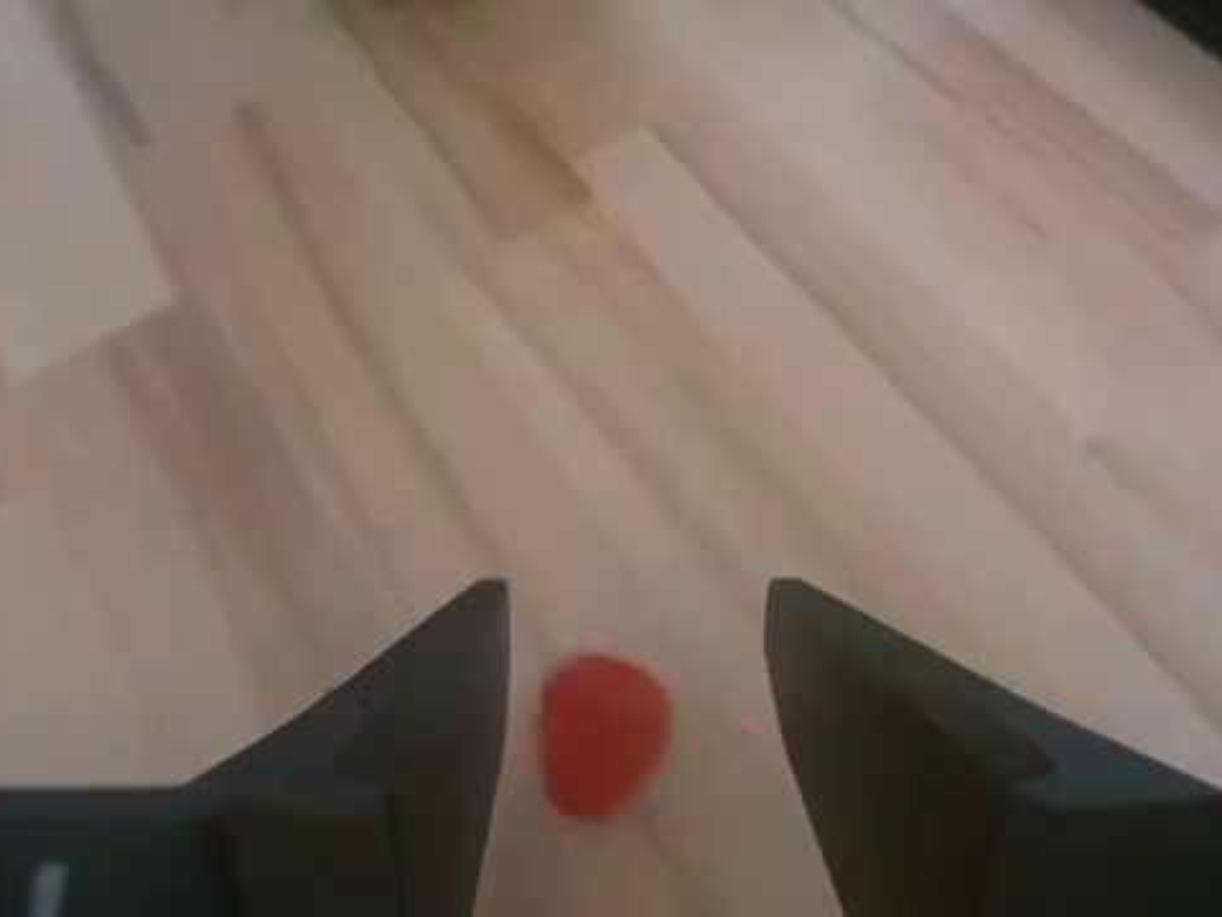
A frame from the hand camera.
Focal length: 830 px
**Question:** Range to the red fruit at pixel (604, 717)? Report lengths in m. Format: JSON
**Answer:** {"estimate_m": 0.148}

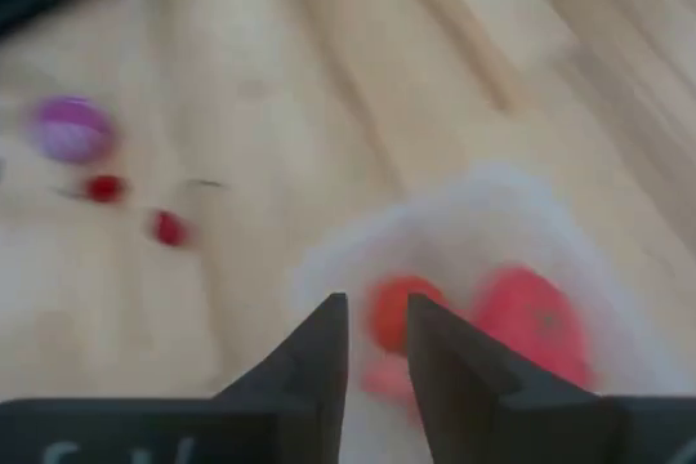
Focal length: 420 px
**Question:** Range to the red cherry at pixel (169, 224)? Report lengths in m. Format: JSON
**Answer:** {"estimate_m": 0.276}

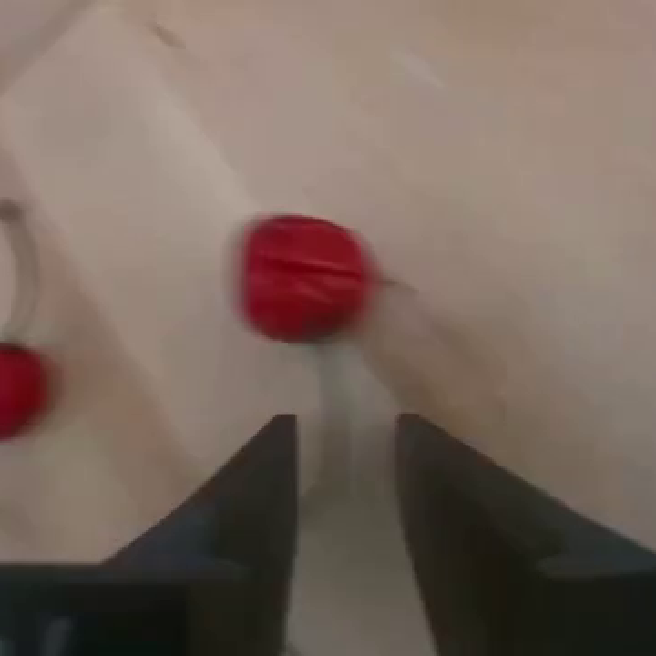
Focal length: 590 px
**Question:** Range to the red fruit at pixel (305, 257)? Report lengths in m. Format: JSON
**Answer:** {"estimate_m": 0.101}

